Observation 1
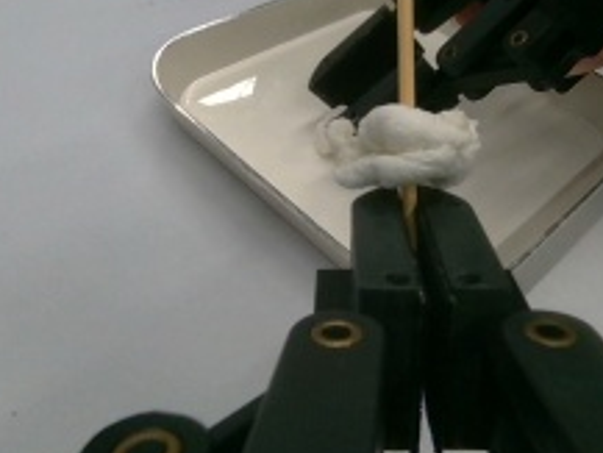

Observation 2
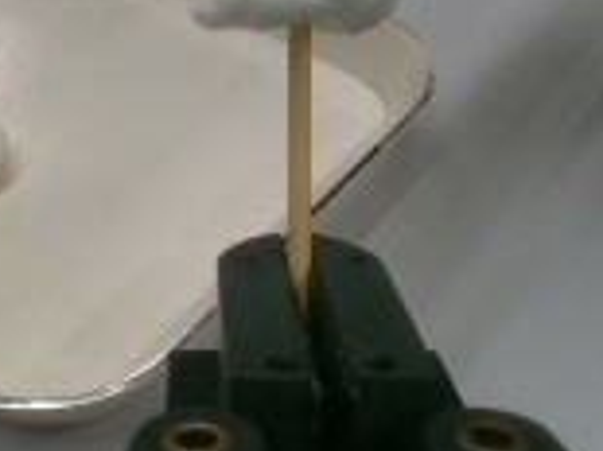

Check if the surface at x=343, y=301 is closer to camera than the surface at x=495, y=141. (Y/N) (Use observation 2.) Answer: Y
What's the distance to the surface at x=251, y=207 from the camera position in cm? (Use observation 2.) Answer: 19.8
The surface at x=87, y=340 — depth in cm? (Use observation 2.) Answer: 16.7
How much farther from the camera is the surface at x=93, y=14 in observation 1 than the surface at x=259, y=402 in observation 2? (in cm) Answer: 19.2
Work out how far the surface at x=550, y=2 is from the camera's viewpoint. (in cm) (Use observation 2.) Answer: 28.3
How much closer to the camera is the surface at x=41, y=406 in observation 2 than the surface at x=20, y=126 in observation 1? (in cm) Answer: 8.3
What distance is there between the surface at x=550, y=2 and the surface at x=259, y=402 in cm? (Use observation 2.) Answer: 23.7
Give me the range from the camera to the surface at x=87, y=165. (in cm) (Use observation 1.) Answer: 21.0
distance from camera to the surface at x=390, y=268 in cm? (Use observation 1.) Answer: 8.1
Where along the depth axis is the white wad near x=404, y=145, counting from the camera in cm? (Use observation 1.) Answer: 9.2
